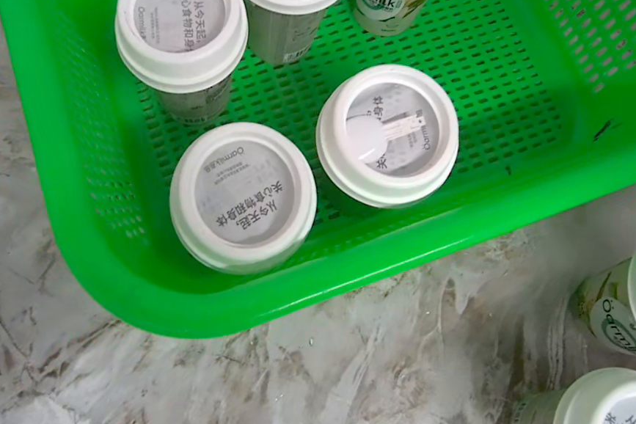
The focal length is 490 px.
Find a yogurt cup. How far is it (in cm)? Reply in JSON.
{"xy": [179, 20], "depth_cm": 25.3}
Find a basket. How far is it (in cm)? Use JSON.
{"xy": [590, 41], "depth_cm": 32.4}
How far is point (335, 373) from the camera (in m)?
0.295
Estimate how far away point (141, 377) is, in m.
0.288
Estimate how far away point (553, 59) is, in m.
0.346
